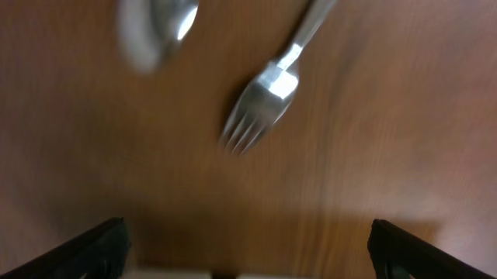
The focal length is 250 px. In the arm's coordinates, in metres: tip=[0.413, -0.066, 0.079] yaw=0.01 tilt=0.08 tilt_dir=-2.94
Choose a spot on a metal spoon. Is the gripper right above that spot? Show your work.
Metal spoon: pixel (154, 20)
Spot straight below the gripper: (257, 135)
Error right in the picture ≈ -0.061 m
Error up in the picture ≈ 0.072 m
Picture right, in the arm's axes = (cos(yaw), sin(yaw)) = (cos(0.01), sin(0.01)) = (1.000, 0.010)
Picture up, in the arm's axes = (-sin(yaw), cos(yaw)) = (-0.010, 1.000)
Move = error right × picture right + error up × picture up = -0.061 × (1.000, 0.010) + 0.072 × (-0.010, 1.000) = (-0.062, 0.071) m
Goal = tip + move = (0.413, -0.066) + (-0.062, 0.071) = (0.351, 0.005) m
Length of the move = √((-0.062)² + 0.071²) = 0.094 m
Lined up (within 0.02 m)? 0.094 ≥ 0.02, so no
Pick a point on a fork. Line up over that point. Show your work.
Fork: pixel (266, 98)
Spot straight below the gripper: (257, 135)
Error right in the picture ≈ 0.005 m
Error up in the picture ≈ 0.026 m
Picture right, in the arm's axes = (cos(yaw), sin(yaw)) = (cos(0.01), sin(0.01)) = (1.000, 0.010)
Picture up, in the arm's axes = (-sin(yaw), cos(yaw)) = (-0.010, 1.000)
Move = error right × picture right + error up × picture up = 0.005 × (1.000, 0.010) + 0.026 × (-0.010, 1.000) = (0.005, 0.026) m
Goal = tip + move = (0.413, -0.066) + (0.005, 0.026) = (0.418, -0.040) m
Length of the move = √(0.005² + 0.026²) = 0.026 m
Already lined up (within 0.02 m)? 0.026 ≥ 0.02, so no
